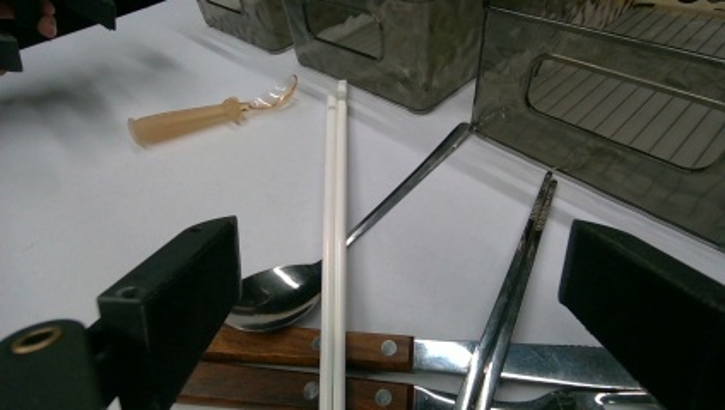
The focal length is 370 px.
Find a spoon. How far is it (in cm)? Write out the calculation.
Location: (154, 128)
Endpoints: (132, 134), (292, 91)
Apparent size = √((292 - 132)² + (134 - 91)²) = 166 px
True size ≈ 12.0 cm
Distance from the camera = focal length · true size / apparent size = 370 · 12.0 / 166 = 26.7 cm
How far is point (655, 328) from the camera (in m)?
0.072
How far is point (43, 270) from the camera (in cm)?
20.5
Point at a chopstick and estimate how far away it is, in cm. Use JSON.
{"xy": [491, 349], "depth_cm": 14.2}
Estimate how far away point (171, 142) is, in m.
0.277
